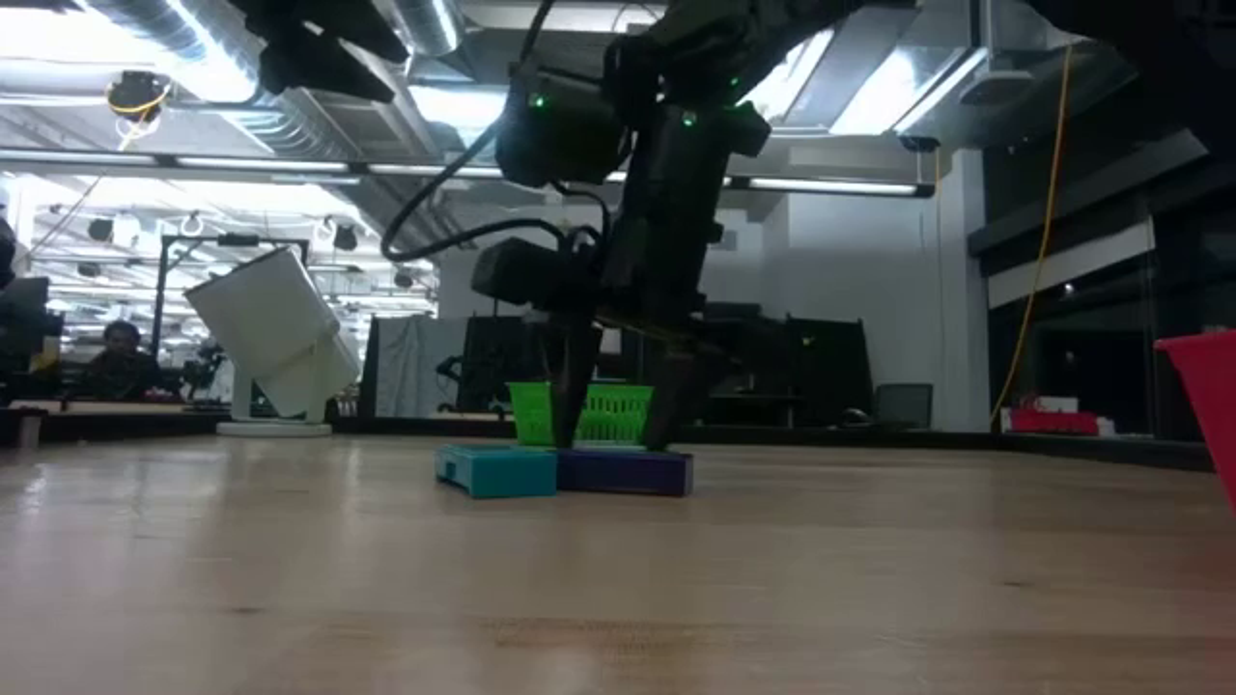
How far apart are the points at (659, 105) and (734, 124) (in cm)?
4.5
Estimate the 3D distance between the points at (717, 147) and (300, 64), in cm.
34.7
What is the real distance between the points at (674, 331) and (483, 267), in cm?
11.7
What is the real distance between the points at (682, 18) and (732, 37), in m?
0.029
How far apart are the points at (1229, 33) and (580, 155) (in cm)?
38.1
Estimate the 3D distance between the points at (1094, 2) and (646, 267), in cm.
33.2
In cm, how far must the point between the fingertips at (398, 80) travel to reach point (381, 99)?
2.9
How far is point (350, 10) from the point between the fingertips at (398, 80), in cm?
6.0
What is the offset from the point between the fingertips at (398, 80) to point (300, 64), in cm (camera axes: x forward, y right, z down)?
-0.4, -7.5, -1.0
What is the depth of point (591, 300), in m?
0.332
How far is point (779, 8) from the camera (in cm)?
35.5
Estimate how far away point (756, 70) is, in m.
0.384
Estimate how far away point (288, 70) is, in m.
0.502
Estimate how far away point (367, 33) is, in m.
0.446
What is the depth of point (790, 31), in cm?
36.8
